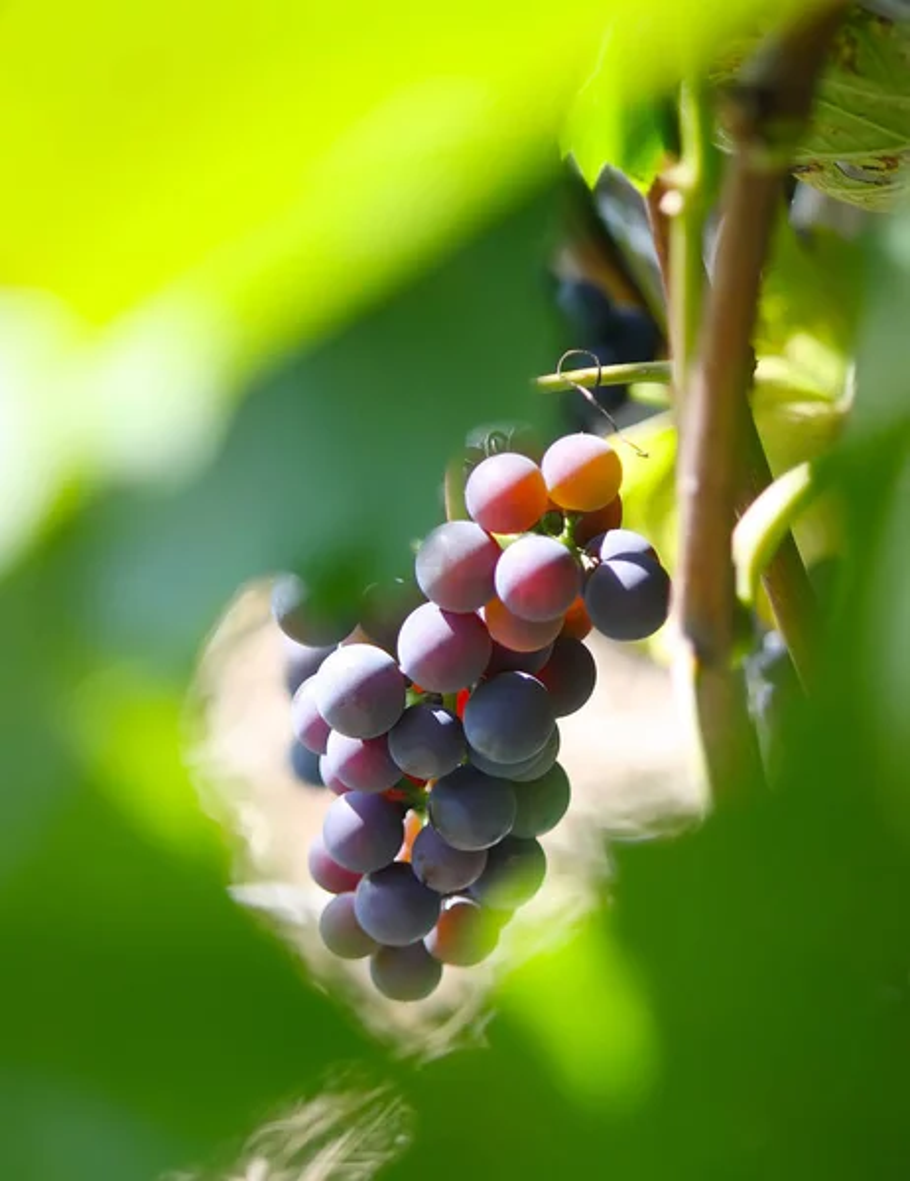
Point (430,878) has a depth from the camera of 343 millimeters.
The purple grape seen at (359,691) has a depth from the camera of 324 millimeters.
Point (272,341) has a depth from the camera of 170 millimeters.
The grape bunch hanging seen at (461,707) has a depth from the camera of 344 millimeters.
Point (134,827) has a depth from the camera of 178 millimeters.
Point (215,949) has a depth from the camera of 179 millimeters.
